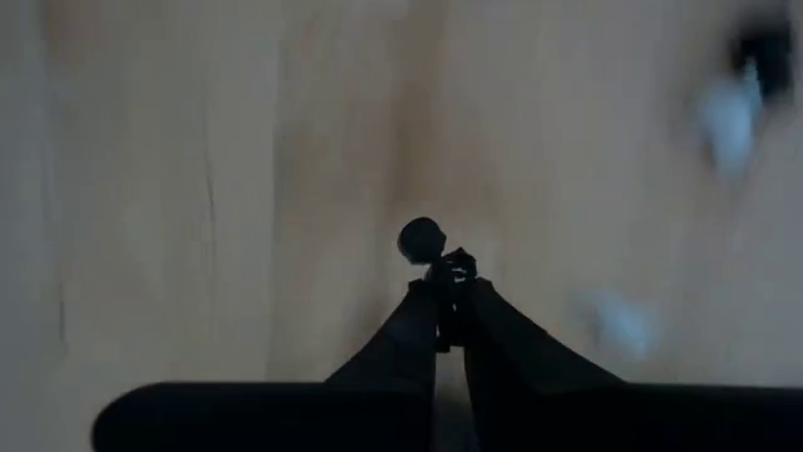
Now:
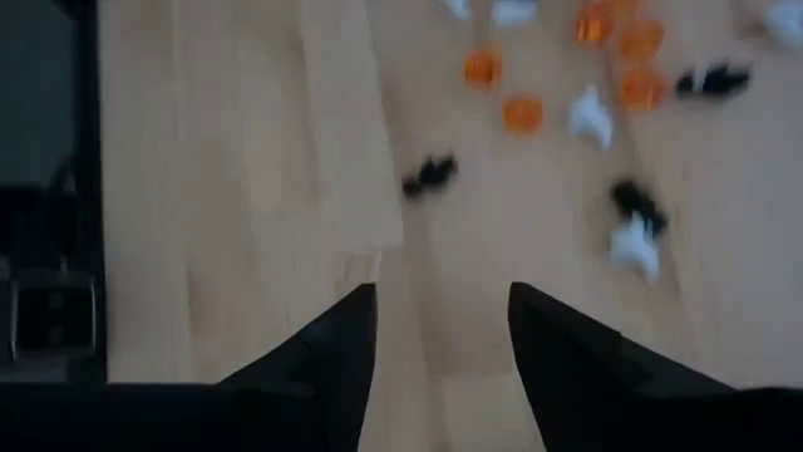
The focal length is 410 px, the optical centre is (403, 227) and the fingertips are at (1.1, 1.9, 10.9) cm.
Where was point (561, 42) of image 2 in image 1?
out of view
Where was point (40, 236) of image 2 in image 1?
out of view
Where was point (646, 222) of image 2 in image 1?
[758, 79]
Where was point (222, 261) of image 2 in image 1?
out of view
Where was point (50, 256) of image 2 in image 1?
out of view
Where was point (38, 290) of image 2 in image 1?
out of view
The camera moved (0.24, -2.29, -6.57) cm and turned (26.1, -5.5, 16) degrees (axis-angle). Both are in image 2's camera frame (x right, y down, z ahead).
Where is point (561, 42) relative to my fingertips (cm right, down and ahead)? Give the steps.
Same point in image 1: out of view, so can't triangulate
Depth by eye ~ 24.7 cm
Right of the camera ~ 9.6 cm
Down from the camera ~ -11.3 cm
From the fingertips = (right, down, depth) - fingertips = (9.6, -11.3, 24.7) - (1.1, 1.9, 10.9) = (8.5, -13.2, 13.8) cm
Would closing now pinch that exact spot? no
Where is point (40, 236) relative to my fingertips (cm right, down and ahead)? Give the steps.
Same point in image 1: out of view, so can't triangulate
Depth by eye ~ 24.5 cm
Right of the camera ~ -22.0 cm
Down from the camera ~ 0.5 cm
From the fingertips = (right, down, depth) - fingertips = (-22.0, 0.5, 24.5) - (1.1, 1.9, 10.9) = (-23.1, -1.4, 13.6) cm
Would closing now pinch that exact spot? no
